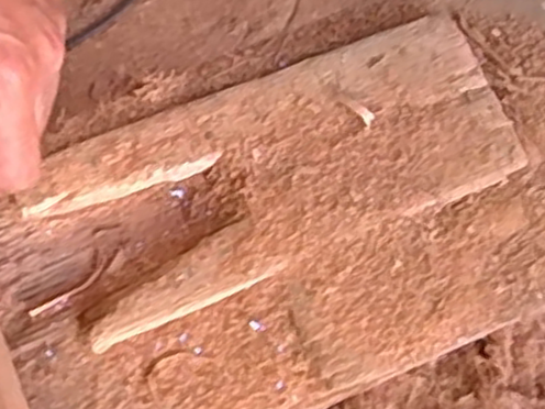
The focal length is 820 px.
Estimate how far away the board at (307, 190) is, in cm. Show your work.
Opposite edges: (24, 220), (461, 34)
Actual size ≈ 25.9 cm
Size in pixels = √((461 - 24)² + (220 - 34)²) = 475 px
Distance from the camera = focal length × actual size / size in pixels = 820 × 25.9 / 475 = 44.7 cm
